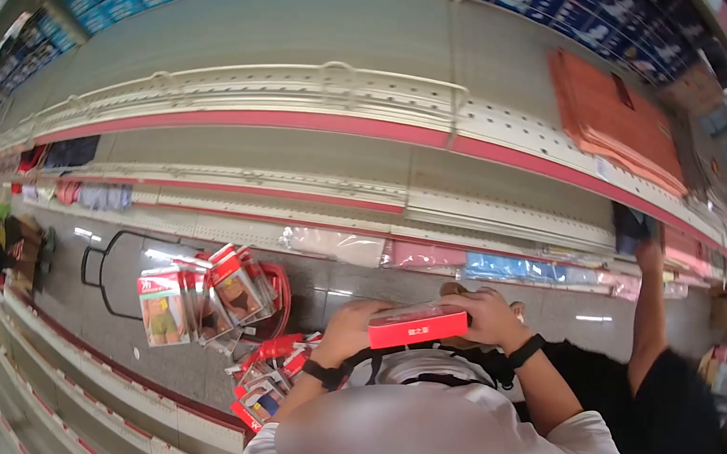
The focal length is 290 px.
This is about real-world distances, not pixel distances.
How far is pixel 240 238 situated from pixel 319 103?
1129mm

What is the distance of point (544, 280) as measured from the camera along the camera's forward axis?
1.28 meters

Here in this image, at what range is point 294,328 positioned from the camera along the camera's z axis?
53.39 inches

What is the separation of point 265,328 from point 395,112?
0.98 metres

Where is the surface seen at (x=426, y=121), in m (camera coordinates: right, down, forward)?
(0.069, -0.117, 0.303)

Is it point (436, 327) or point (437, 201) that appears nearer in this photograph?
point (436, 327)

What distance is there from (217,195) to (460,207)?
2.665ft

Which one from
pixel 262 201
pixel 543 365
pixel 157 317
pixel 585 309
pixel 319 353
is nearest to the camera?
pixel 543 365

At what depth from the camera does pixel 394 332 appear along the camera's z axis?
0.36 metres

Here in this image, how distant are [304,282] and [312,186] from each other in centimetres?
93.8

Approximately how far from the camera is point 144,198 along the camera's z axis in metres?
0.94

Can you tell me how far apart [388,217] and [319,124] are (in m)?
0.65

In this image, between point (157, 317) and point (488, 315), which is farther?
point (157, 317)

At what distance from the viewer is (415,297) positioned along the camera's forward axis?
4.880 feet

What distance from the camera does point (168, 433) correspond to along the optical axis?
0.98 m

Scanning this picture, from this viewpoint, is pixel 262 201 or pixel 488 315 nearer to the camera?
pixel 488 315

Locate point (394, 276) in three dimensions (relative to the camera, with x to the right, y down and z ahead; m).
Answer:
(0.155, 0.250, 1.448)

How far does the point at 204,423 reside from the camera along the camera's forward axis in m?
1.03

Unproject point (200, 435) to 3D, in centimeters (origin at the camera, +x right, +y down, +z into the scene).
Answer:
(-78.3, 98.6, 96.2)

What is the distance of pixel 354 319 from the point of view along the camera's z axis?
474mm

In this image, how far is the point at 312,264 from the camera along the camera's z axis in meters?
1.46

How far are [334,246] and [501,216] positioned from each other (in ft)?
2.29

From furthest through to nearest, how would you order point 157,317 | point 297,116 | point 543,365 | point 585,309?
1. point 585,309
2. point 157,317
3. point 543,365
4. point 297,116
